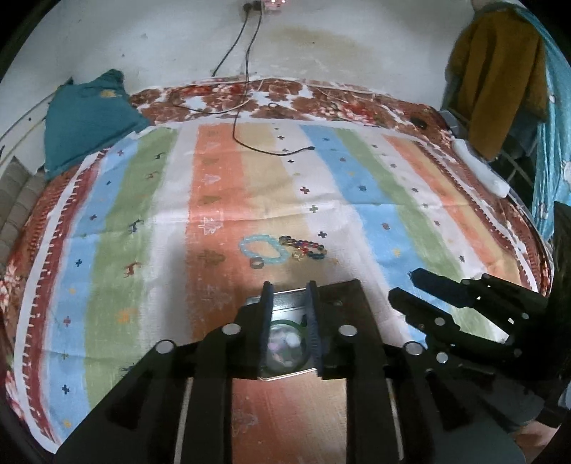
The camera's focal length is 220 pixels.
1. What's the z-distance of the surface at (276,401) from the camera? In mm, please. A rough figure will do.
Approximately 203 millimetres.
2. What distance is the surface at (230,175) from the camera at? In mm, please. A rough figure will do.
Its depth is about 440 millimetres.
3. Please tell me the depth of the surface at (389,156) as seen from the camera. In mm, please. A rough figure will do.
It's about 626 millimetres away.
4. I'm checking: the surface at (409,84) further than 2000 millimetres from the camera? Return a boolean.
False
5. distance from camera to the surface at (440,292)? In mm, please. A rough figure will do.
About 136 millimetres.
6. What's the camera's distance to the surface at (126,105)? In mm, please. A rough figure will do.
Roughly 516 millimetres from the viewpoint.
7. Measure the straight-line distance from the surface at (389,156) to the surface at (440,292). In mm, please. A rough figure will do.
My estimate is 612 millimetres.
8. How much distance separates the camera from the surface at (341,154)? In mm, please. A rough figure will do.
About 565 millimetres from the camera.
